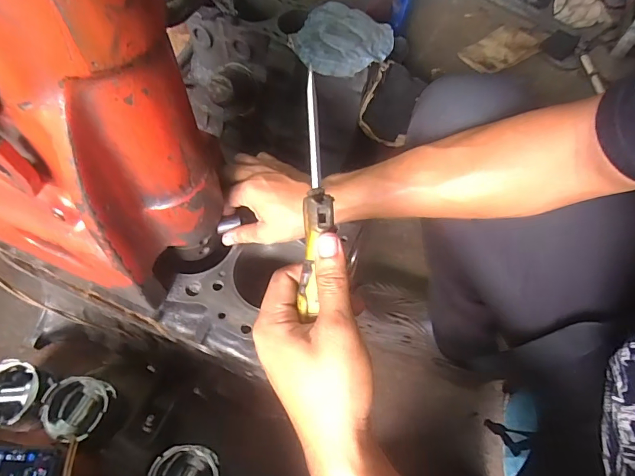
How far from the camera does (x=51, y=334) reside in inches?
27.63

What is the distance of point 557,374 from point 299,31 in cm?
66.1

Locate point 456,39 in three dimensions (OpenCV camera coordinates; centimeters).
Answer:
(38.5, -55.3, 114.2)

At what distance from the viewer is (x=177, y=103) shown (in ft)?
0.967

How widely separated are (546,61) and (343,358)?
1.177 meters

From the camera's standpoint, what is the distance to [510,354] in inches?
17.32

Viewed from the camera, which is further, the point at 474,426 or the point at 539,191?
the point at 474,426

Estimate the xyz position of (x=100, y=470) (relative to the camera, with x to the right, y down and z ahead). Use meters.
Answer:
(-0.307, 0.330, 0.572)

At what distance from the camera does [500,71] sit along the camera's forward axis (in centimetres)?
108.9

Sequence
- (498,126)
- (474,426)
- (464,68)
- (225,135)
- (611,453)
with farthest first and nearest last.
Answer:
(464,68), (225,135), (474,426), (498,126), (611,453)

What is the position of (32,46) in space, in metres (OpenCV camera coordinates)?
(-0.150, -0.100, 0.209)

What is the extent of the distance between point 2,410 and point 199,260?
17.31 inches

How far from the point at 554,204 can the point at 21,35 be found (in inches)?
15.68

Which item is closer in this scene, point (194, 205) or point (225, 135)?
point (194, 205)

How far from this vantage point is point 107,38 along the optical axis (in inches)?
8.45

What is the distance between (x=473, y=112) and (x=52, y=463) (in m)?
0.586

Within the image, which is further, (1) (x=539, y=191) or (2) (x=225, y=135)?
(2) (x=225, y=135)

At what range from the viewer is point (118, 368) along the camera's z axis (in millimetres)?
695

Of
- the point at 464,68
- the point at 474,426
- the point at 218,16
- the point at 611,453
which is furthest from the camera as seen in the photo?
the point at 464,68

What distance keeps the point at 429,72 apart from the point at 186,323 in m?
0.932

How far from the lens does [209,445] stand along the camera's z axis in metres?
0.608

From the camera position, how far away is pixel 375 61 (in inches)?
27.36

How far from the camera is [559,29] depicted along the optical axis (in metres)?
1.141
